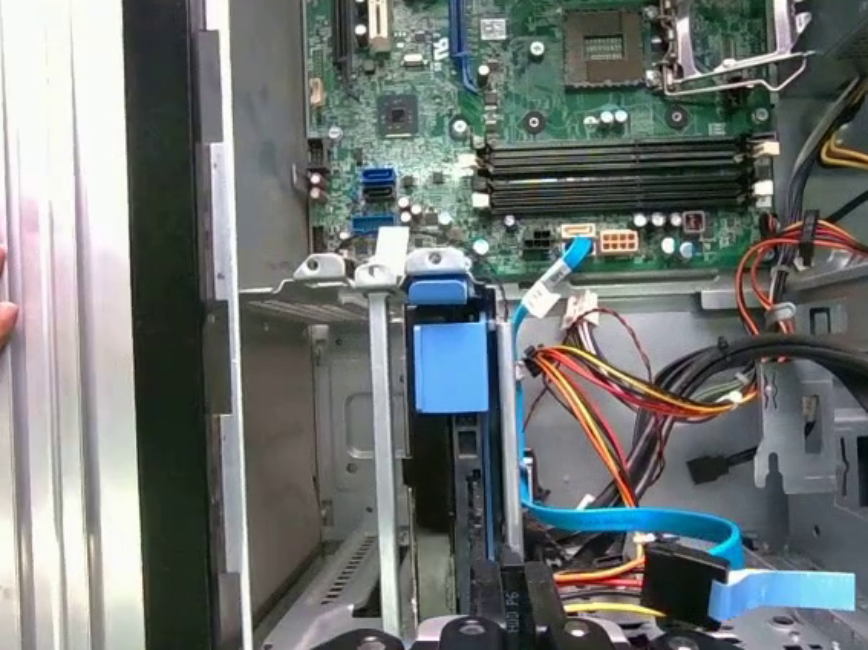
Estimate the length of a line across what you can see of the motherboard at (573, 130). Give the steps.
Actual size ≈ 24.4 cm
Endpoints: (308, 130), (770, 130)
Apparent size = 770 - 308 = 462 px
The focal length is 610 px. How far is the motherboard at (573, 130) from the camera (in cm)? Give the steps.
Depth = focal length × actual size / apparent size = 610 × 24.4 / 462 = 32.2 cm
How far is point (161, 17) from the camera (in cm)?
16.3
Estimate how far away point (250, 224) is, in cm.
25.1
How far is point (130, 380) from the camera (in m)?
0.341
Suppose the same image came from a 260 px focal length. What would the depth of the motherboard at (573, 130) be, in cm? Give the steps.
Depth = focal length × actual size / apparent size = 260 × 24.4 / 462 = 13.7 cm
